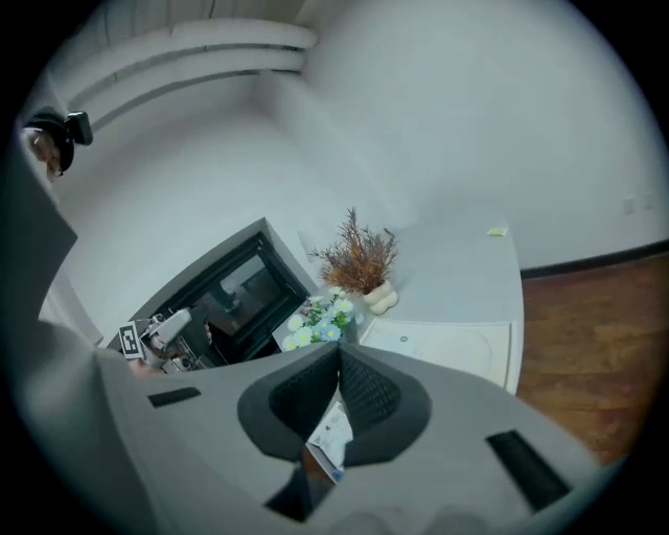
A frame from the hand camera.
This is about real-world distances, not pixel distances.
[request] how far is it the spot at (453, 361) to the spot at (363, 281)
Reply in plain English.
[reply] A straight line from the spot at (453, 361) to the spot at (363, 281) would be 27 cm long.
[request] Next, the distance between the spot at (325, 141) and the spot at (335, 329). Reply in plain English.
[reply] Measured in 3D, the distance from the spot at (325, 141) to the spot at (335, 329) is 123 cm.
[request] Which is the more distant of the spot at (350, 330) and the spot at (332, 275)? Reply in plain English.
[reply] Of the spot at (350, 330) and the spot at (332, 275), the one sitting further away is the spot at (332, 275).
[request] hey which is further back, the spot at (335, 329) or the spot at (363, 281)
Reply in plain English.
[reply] Comparing the spot at (335, 329) with the spot at (363, 281), the object at greater depth is the spot at (363, 281).
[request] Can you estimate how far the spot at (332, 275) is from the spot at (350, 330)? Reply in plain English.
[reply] In the real scene, the spot at (350, 330) and the spot at (332, 275) are separated by 16 cm, point to point.
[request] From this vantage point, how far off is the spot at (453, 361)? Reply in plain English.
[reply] The estimated depth of the spot at (453, 361) from the camera is 15 cm.
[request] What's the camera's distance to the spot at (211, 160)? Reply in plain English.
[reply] Measured from the camera, the spot at (211, 160) is 80 cm away.
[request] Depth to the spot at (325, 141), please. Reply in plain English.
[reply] The camera is separated from the spot at (325, 141) by 97 cm.
